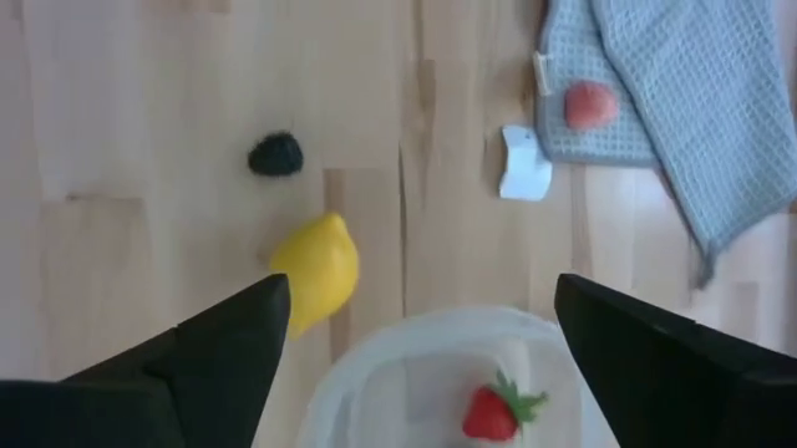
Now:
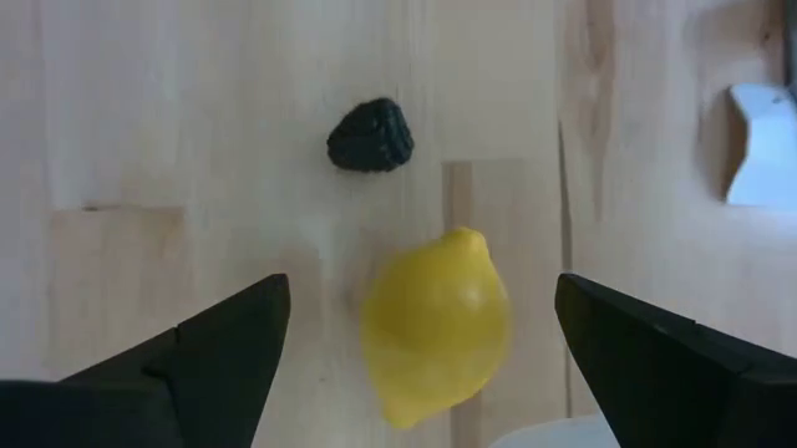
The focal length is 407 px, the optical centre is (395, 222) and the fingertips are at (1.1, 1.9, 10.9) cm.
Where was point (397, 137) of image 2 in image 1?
[293, 157]
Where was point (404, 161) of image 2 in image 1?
[297, 169]
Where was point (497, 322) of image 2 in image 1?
[351, 268]
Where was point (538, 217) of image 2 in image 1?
[385, 203]
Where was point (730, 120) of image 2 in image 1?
[501, 147]
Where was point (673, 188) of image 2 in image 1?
[468, 187]
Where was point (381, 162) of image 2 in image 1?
[282, 170]
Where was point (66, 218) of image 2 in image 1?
[54, 206]
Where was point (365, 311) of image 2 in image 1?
[272, 265]
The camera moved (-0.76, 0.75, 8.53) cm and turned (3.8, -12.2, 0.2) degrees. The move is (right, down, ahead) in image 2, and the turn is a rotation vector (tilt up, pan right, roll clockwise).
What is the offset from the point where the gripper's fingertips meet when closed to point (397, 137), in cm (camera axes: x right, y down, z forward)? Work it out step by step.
In image 1: (293, 157)
Lens distortion: small
Without the rotation = (293, 157) rotated by (-3.8, 12.2, -0.2) degrees = (382, 186)
Disparity in y = 186 - 137 = 49 px
Pixels from centre = 186 - 222 = -36 px
Depth = (focal length · move down - pixels from centre · move ahead) / disparity = (407 · 0.75 - (-36) · 8.53) / 49 = (305.25 - (-307.08)) / 49 = 612.33 / 49 = 12.5 cm
Right of the camera = (x - centre x) · depth / focal length = (397 - 395) · 12.5 / 407 = 0.1 cm
Down from the camera = (y - centre y) · depth / focal length = (137 - 222) · 12.5 / 407 = -2.6 cm
Offset = (right, down, depth) - fingertips = (0.1, -2.6, 12.5) - (1.1, 1.9, 10.9) = (-1.0, -4.5, 1.6) cm
Would the fingertips close on that exact spot? no
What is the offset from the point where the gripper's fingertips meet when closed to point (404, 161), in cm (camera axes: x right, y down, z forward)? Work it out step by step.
In image 1: (297, 169)
Lens distortion: small
Without the rotation = (297, 169) rotated by (-3.8, 12.2, -0.2) degrees = (386, 198)
Disparity in y = 198 - 161 = 37 px
Pixels from centre = 198 - 222 = -24 px
Depth = (focal length · move down - pixels from centre · move ahead) / disparity = (407 · 0.75 - (-24) · 8.53) / 37 = (305.25 - (-204.72)) / 37 = 509.97 / 37 = 13.8 cm
Right of the camera = (x - centre x) · depth / focal length = (404 - 395) · 13.8 / 407 = 0.3 cm
Down from the camera = (y - centre y) · depth / focal length = (161 - 222) · 13.8 / 407 = -2.1 cm
Offset = (right, down, depth) - fingertips = (0.3, -2.1, 13.8) - (1.1, 1.9, 10.9) = (-0.8, -4.0, 2.9) cm
Would the fingertips close on that exact spot? no
